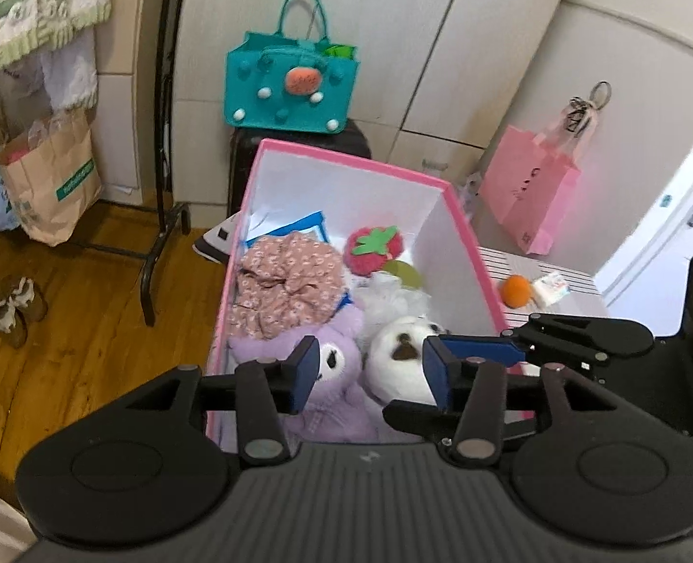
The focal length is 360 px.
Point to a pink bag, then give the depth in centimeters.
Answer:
(532,198), 84.2 centimeters

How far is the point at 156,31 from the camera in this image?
0.826m

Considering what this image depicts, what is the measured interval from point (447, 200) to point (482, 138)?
944 millimetres

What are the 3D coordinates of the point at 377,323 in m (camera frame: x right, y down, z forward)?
(0.026, 0.036, 0.308)

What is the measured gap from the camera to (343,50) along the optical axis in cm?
76.5

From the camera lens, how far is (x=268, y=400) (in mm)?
84

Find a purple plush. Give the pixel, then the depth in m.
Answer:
(334, 397), 0.255 m

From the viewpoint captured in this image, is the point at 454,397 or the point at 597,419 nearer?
the point at 597,419

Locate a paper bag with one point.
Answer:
[48,178]

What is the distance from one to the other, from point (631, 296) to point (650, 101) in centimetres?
52.1

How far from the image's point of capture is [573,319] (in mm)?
194

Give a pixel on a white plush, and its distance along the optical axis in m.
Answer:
(402, 363), 0.253 m

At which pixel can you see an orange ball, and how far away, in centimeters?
[516,291], 42.0 centimeters

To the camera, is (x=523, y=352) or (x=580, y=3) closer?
(x=523, y=352)

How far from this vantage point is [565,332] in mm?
186

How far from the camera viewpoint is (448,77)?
3.066 ft

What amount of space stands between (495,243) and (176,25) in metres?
1.146

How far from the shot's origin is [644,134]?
21.76 inches

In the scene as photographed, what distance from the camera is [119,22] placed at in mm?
690

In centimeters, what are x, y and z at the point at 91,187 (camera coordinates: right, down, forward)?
(-81.1, -27.8, 90.0)

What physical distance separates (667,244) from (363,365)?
85.0 centimetres

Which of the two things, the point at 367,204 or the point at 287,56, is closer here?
the point at 367,204

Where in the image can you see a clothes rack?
(164,154)
